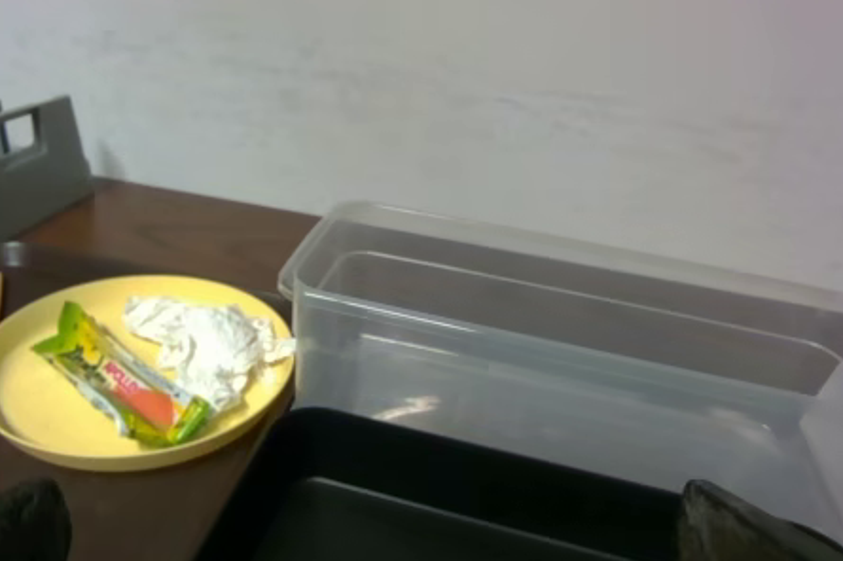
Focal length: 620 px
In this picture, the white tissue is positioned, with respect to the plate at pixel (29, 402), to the right.
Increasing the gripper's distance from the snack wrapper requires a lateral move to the right.
